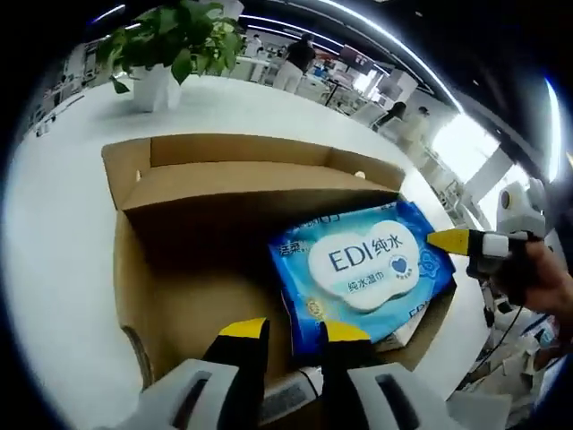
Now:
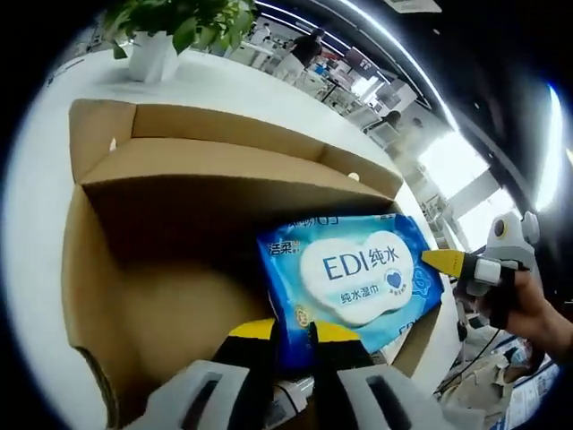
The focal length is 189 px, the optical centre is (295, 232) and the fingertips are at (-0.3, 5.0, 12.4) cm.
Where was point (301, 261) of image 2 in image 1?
[309, 258]
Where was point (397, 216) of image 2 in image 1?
[399, 204]
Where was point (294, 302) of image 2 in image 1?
[304, 294]
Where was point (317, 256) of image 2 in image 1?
[323, 252]
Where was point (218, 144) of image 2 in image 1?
[228, 163]
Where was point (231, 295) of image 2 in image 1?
[249, 291]
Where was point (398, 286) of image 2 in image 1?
[404, 270]
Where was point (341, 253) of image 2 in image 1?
[345, 246]
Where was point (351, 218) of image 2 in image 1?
[352, 213]
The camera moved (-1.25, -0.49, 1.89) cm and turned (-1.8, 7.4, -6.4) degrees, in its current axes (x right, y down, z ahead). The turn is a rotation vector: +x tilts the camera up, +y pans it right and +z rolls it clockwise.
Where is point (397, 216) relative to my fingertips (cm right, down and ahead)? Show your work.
In image 1: (399, 204)
Lens distortion: too large to triangulate
Estimated depth ≈ 18.2 cm
Right of the camera ≈ 11.1 cm
Down from the camera ≈ -1.8 cm
From the fingertips = (right, down, depth) - fingertips = (11.1, -1.8, 18.2) - (-0.3, 5.0, 12.4) = (11.4, -6.8, 5.8) cm
Would the fingertips close on that exact spot? no
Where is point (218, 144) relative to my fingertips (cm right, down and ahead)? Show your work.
In image 1: (228, 163)
Lens distortion: too large to triangulate
Estimated depth ≈ 17.6 cm
Right of the camera ≈ -8.4 cm
Down from the camera ≈ -9.5 cm
From the fingertips = (right, down, depth) - fingertips = (-8.4, -9.5, 17.6) - (-0.3, 5.0, 12.4) = (-8.1, -14.5, 5.2) cm
Would the fingertips close on that exact spot? no
